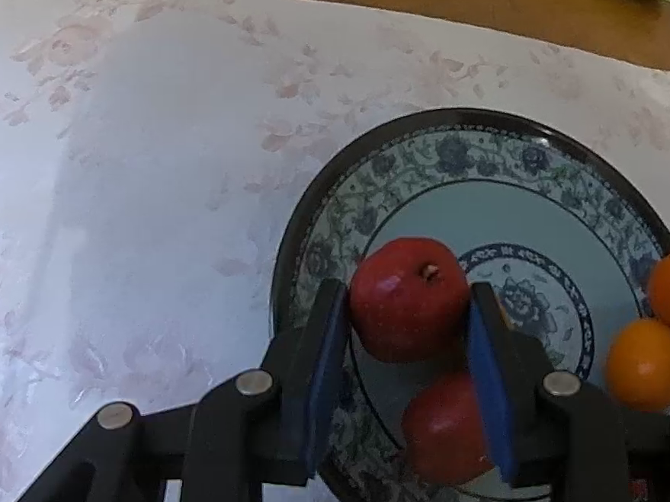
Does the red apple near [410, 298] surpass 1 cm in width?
yes
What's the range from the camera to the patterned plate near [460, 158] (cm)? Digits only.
19.0
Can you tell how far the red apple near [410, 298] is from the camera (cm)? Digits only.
10.7
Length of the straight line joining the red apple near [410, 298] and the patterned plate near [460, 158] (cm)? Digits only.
9.3
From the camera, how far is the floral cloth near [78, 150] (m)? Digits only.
0.146
